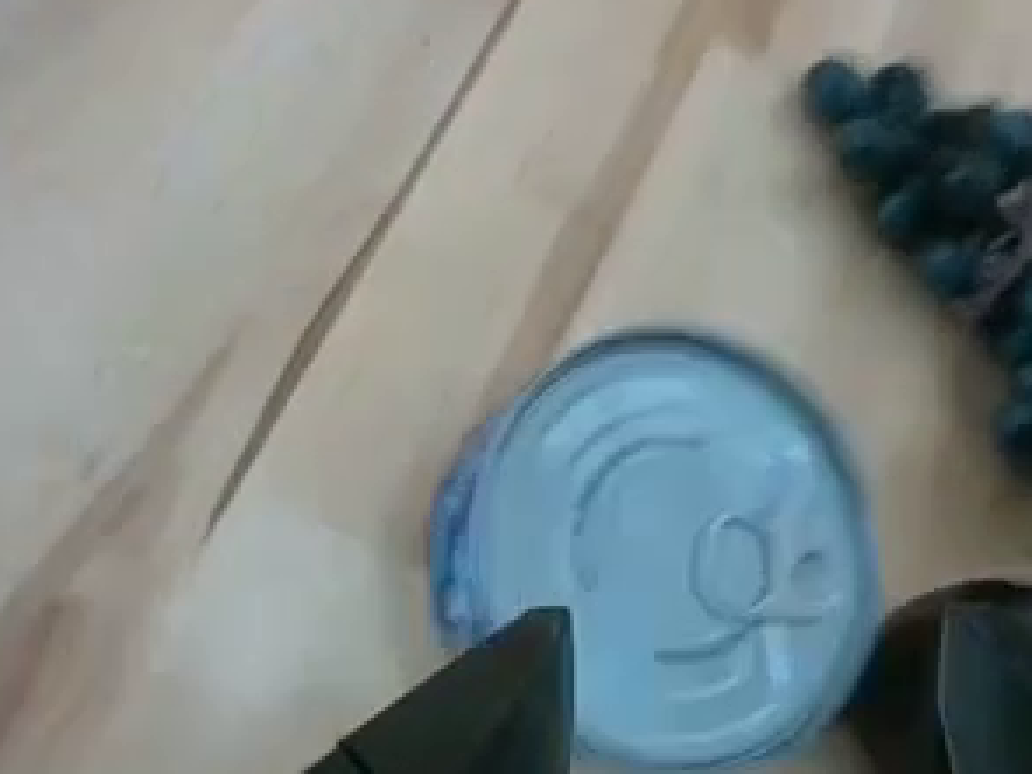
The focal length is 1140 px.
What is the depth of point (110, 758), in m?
0.190
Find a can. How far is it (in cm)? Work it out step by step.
Pixel: (648, 495)
Edge pixels: (496, 413), (848, 691)
Span in pixels = √((848 - 496)² + (691 - 413)²) = 449 px
Real span ≈ 8.7 cm
Distance = focal length × real span / span in pixels = 1140 × 8.7 / 449 = 22.1 cm
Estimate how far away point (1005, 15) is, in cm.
33.9
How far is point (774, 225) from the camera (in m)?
0.280
